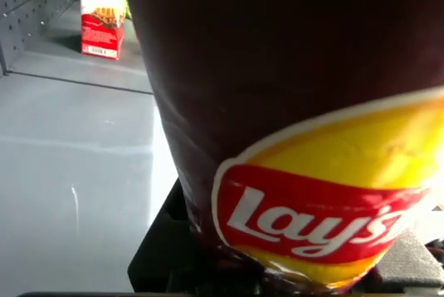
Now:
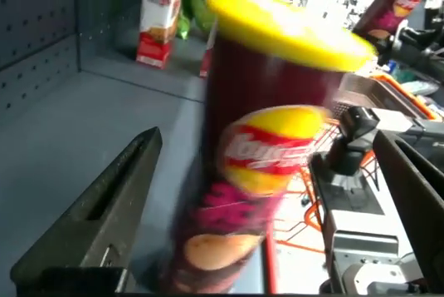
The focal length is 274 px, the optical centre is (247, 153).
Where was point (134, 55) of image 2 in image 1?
[79, 45]
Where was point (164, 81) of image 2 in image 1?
[124, 74]
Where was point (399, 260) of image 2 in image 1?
hidden
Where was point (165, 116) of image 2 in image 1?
[138, 122]
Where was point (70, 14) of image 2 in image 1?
out of view
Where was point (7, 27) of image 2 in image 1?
out of view
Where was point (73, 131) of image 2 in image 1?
[17, 163]
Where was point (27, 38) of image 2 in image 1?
out of view
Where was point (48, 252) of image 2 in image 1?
on the gripper
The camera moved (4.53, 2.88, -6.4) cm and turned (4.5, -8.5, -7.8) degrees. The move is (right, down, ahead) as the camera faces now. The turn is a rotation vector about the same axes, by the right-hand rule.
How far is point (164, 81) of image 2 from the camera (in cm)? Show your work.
Same point in image 1: (124, 74)
Lens distortion: small
Corrected for the turn = (124, 74) rotated by (-4.5, 8.5, 7.8) degrees = (181, 88)
Disparity in x = 181 - 164 = 17 px
Pixels from centre = 181 - 247 = -66 px
Depth = (focal length * move right - pixels from centre * move ahead) / disparity = (274 * 4.53 - (-66) * (-6.4)) / 17 = (1241.22 - 422.4) / 17 = 818.82 / 17 = 48.2 cm
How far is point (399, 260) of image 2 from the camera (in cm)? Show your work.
Same point in image 1: hidden, so can't triangulate
Depth ≈ 52.8 cm
